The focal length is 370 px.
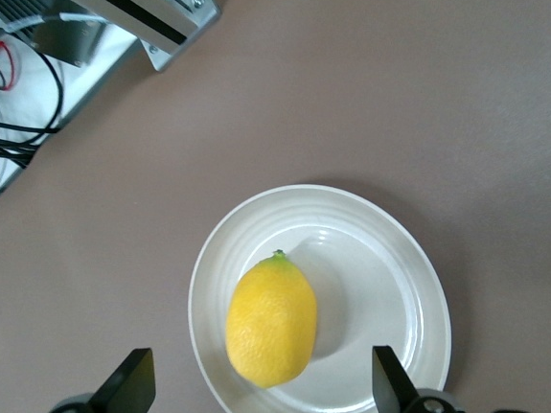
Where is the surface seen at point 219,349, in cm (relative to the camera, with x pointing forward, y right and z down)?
(30.3, -4.6, 11.8)

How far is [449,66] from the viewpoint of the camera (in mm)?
245

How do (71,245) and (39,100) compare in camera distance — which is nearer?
(71,245)

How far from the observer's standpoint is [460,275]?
0.240 meters

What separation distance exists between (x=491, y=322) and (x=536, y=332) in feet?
0.082

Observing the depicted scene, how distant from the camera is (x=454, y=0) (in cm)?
24.5

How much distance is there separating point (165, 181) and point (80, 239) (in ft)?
0.427

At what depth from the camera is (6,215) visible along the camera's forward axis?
45.6 cm

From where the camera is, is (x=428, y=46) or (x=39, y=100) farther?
(x=39, y=100)

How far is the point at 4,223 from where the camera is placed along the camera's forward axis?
458 millimetres

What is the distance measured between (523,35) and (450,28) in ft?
0.144

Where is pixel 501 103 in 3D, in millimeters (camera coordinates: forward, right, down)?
(231, 144, -66)

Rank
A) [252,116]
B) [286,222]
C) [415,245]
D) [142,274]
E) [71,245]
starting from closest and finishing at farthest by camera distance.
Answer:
[415,245], [286,222], [252,116], [142,274], [71,245]

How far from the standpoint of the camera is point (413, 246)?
23.2 centimetres

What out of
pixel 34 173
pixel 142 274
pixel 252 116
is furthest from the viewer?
pixel 34 173

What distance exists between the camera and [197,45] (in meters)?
0.335

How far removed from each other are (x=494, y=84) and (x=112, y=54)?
1.188 ft

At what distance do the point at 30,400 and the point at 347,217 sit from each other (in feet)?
1.443

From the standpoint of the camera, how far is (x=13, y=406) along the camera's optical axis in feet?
1.470

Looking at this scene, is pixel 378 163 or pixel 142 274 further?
pixel 142 274

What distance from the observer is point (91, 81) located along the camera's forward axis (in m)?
0.412

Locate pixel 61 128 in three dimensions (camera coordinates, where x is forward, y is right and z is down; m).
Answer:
(0.419, -0.237, -0.086)

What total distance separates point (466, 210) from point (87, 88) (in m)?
0.398
